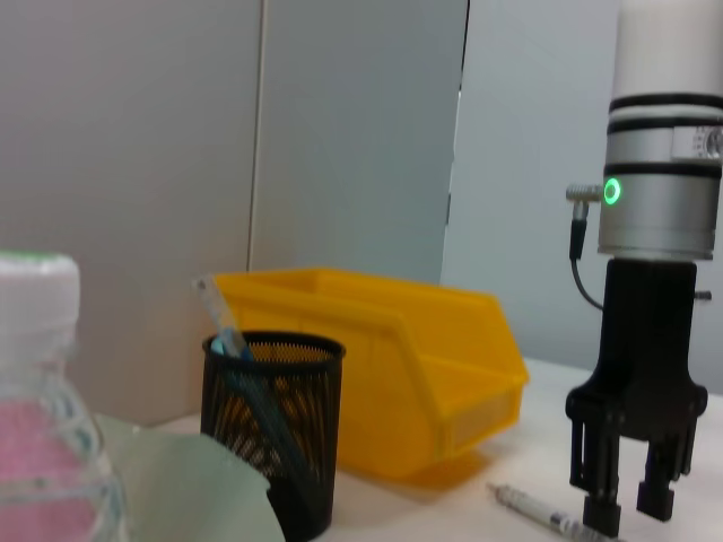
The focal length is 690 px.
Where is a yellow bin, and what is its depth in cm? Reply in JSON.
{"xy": [443, 364], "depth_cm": 56.7}
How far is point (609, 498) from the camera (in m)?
0.37
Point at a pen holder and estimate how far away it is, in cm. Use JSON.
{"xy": [272, 400], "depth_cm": 36.6}
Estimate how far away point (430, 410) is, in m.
0.43
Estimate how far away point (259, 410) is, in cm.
36.7
